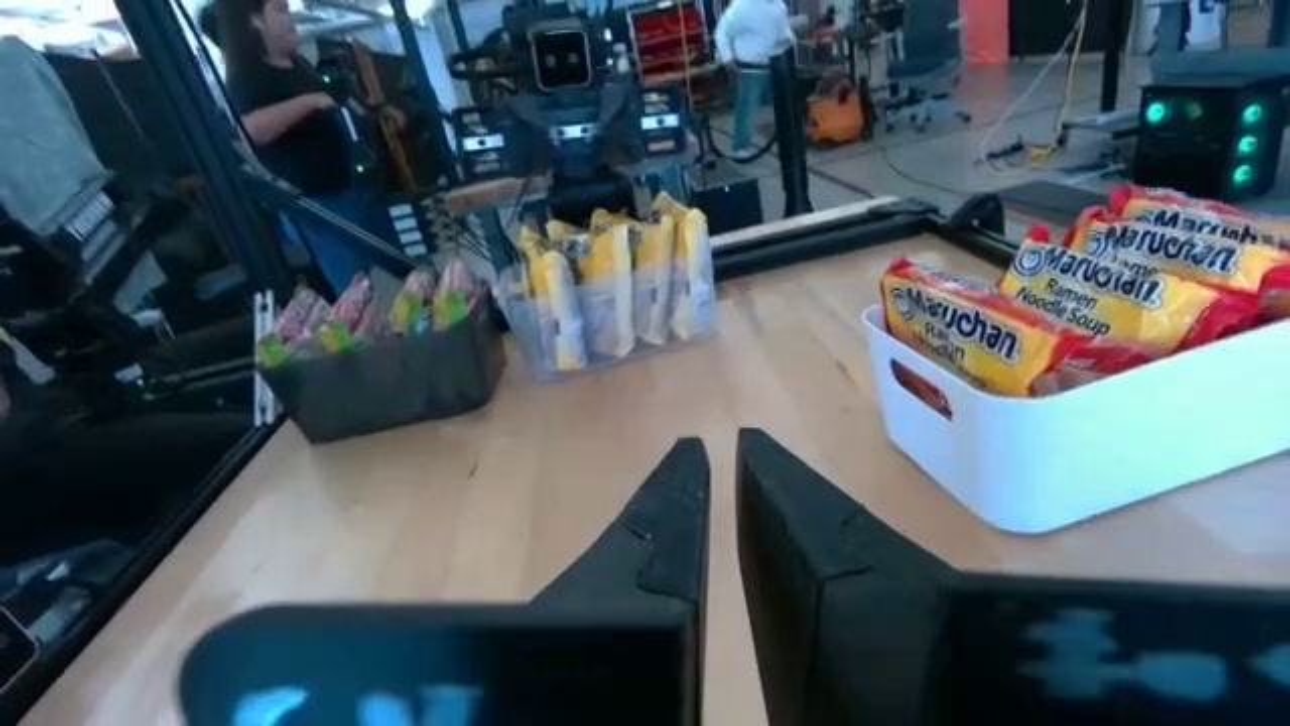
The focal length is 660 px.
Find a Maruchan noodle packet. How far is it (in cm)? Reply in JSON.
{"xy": [1157, 311], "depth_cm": 29.1}
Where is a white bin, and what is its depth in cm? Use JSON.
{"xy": [1051, 460], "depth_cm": 28.9}
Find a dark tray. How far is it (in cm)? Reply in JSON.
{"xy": [414, 380], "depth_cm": 54.9}
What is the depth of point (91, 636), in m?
0.404
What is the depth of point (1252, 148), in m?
2.539
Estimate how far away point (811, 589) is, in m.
0.063
